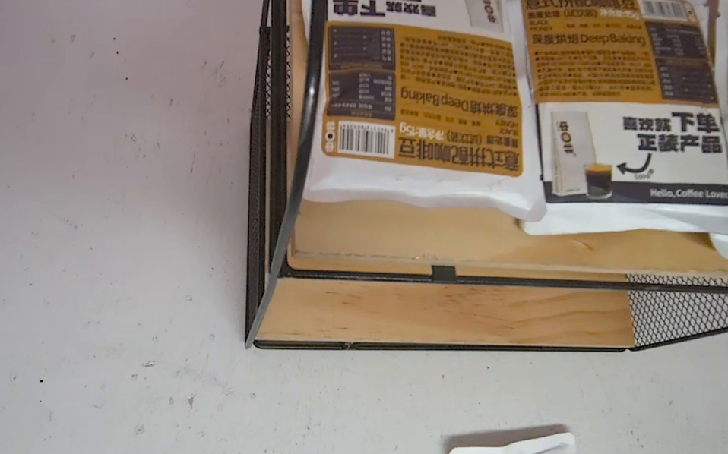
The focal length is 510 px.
Query: The surface at 125,1 vs the surface at 656,55, which is nearer the lens?
Result: The surface at 656,55
Query: Is the surface at 234,114 less than 200 mm from the camera? Yes or no?
Result: No
Query: Taking depth into account, what's the distance between the surface at 116,227 and the surface at 125,1 (mm)? A rough figure will do.
Result: 171 mm
Query: How far is the surface at 592,33 from me, looking through this camera (mm)? A rough figure will do.
Result: 244 mm
